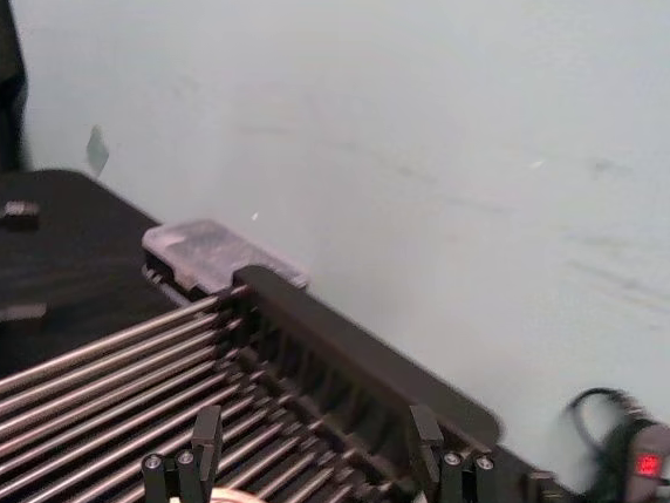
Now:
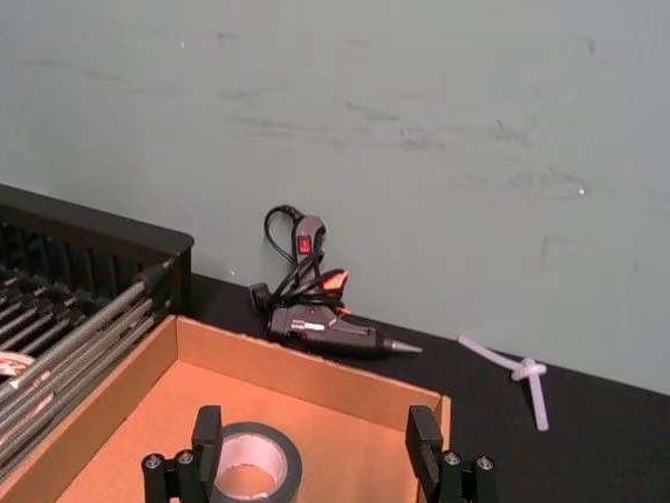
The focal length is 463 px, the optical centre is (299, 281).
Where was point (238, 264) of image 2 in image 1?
[511, 424]
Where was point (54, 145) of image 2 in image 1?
[328, 228]
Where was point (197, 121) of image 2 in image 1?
[520, 254]
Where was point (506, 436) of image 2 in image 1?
out of view
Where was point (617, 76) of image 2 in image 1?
out of view
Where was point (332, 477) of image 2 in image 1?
out of view
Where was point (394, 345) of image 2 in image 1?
out of view
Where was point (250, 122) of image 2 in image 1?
[603, 277]
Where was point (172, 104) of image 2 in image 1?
[492, 227]
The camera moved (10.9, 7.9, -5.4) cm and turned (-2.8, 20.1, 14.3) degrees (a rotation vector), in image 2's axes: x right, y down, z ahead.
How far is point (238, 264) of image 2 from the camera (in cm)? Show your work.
Same point in image 1: (511, 424)
Lens distortion: small
Corrected for the turn = (511, 424) rotated by (2.8, -20.1, -14.3) degrees = (358, 356)
Shift in x = 358 - 238 = 120 px
Pixels from centre = 358 - 299 = 59 px
Depth = (focal length × move right - pixels from centre × move ahead) / shift = (463 × 10.9 - 59 × (-5.4)) / 120 = (5046.7 - (-318.6)) / 120 = 5365.3 / 120 = 44.7 cm
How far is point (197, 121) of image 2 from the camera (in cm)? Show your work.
Same point in image 1: (520, 254)
Lens distortion: small
Corrected for the turn = (520, 254) rotated by (2.8, -20.1, -14.3) degrees = (330, 205)
Shift in x = 330 - 197 = 133 px
Pixels from centre = 330 - 299 = 31 px
Depth = (focal length × move right - pixels from centre × move ahead) / shift = (463 × 10.9 - 31 × (-5.4)) / 133 = (5046.7 - (-167.4)) / 133 = 5214.1 / 133 = 39.2 cm
